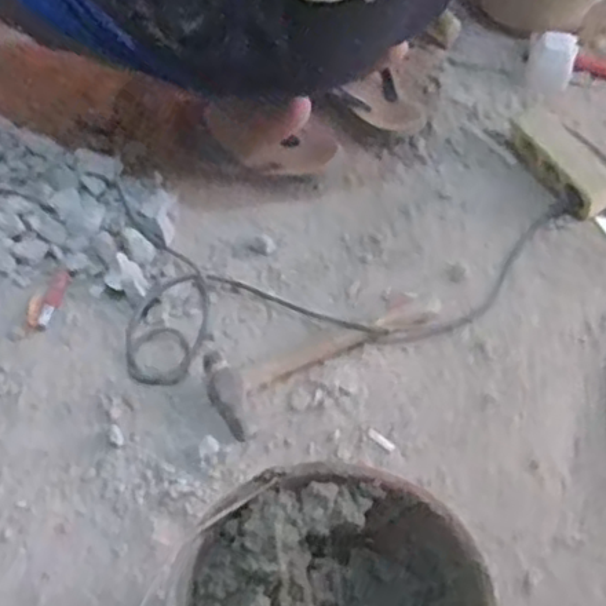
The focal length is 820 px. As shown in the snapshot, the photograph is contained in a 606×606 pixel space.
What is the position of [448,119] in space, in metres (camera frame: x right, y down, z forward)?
(0.196, -0.250, 1.155)

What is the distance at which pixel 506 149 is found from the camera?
1.132 meters

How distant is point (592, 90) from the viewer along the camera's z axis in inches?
48.30

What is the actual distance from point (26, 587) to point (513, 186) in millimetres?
757

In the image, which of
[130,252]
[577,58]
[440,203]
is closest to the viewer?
[130,252]

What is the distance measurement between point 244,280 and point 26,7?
0.383 meters

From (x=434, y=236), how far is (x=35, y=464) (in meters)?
0.542

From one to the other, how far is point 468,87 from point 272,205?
36.4 cm

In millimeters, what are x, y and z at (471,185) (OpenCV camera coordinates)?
(216, -151, 1090)

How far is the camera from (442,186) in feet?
3.546

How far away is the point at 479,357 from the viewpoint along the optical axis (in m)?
0.937

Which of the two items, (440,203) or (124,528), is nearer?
(124,528)

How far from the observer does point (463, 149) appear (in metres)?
1.123

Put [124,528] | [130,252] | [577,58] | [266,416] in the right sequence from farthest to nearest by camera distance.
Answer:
[577,58] → [130,252] → [266,416] → [124,528]

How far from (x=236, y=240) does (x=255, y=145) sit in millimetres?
118

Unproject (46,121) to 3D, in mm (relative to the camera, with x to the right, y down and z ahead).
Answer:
(-372, -261, 1180)

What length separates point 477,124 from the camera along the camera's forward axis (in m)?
1.158

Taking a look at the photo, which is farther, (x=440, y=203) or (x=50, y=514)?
(x=440, y=203)

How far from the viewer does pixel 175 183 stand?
41.30 inches

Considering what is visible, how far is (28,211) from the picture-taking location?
0.972 metres

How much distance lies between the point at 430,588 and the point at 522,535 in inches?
6.88

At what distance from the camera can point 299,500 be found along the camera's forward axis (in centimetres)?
64.7

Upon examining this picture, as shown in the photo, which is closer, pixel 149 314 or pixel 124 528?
pixel 124 528
